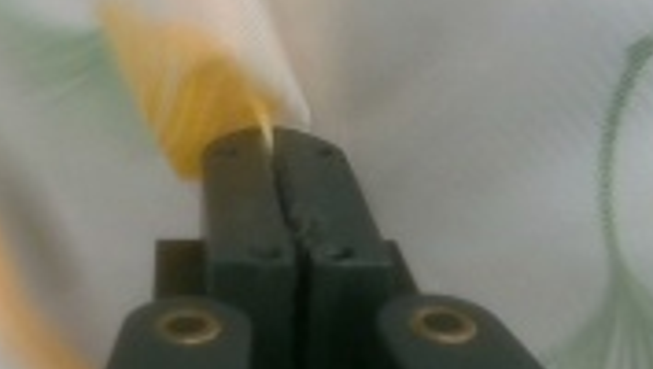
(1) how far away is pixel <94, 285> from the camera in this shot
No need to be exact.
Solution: 0.14 meters
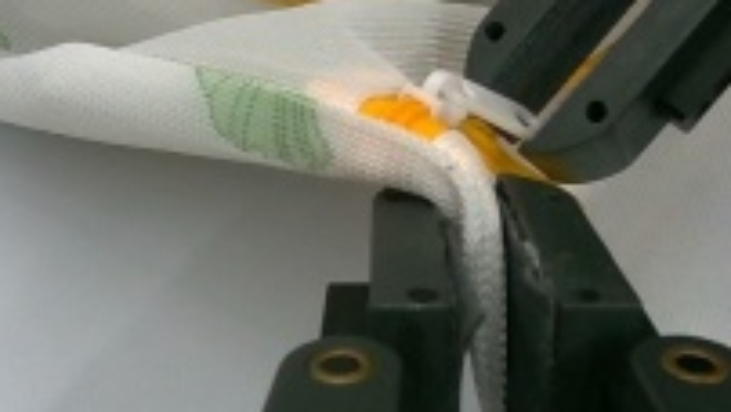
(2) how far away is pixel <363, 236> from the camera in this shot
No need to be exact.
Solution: 0.19 meters
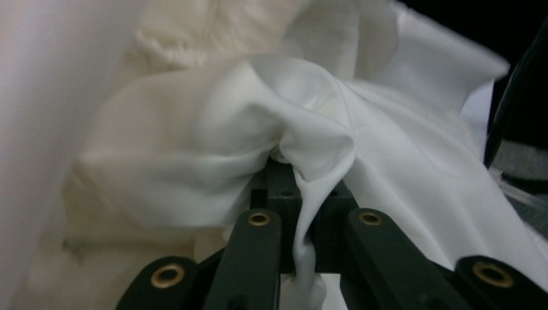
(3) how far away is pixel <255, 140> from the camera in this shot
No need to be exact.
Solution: 0.09 meters
